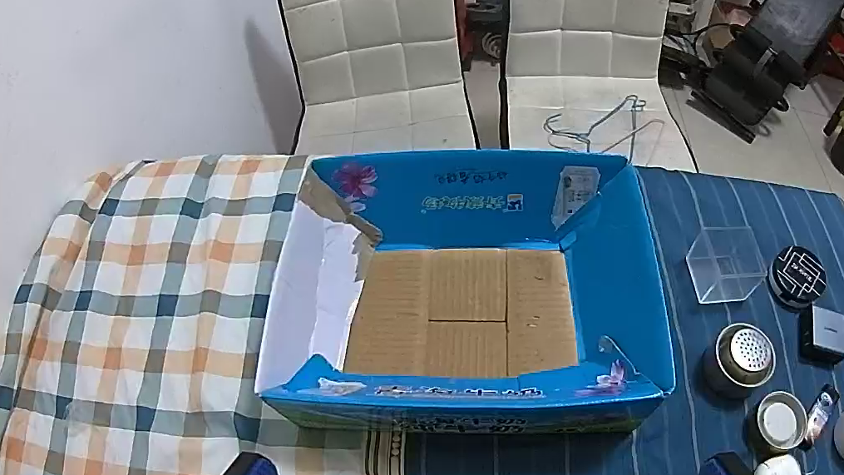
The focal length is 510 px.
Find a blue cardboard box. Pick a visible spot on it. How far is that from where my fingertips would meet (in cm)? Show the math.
Where the fingertips would meet: at (485, 439), depth ≈ 13.1 cm
Blue cardboard box: at (358, 207), depth ≈ 52.1 cm
Forward = object depth - fingertip depth = 52.1 - 13.1 = 39.0 cm
Right of the fingertips ≈ -13.4 cm
Down from the fingertips ≈ -13.9 cm
Distance = √(forward² + right² + down²) = √(39.0² + (-13.4)² + (-13.9)²) = 43.5 cm
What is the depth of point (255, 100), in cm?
114.8
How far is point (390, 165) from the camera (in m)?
0.488
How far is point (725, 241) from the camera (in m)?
0.567
